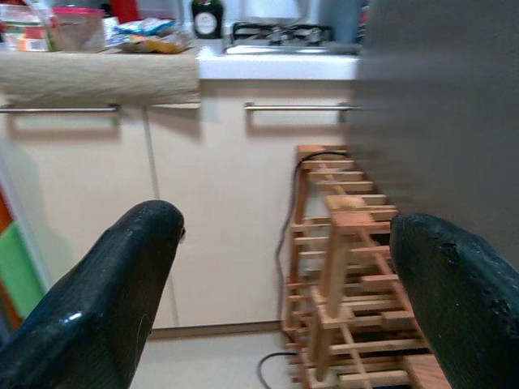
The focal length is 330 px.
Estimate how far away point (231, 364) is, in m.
0.894
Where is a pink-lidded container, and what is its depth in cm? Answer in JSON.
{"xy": [79, 24], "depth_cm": 55.9}
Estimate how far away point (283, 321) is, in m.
0.937
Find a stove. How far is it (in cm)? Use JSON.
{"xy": [310, 34], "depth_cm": 74.1}
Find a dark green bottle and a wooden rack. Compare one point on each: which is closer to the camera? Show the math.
Dark green bottle: pixel (203, 27), depth ≈ 94.5 cm
Wooden rack: pixel (350, 324), depth ≈ 53.4 cm
Compare the depths: 53.4 < 94.5
Closer: wooden rack
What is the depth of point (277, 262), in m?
0.838
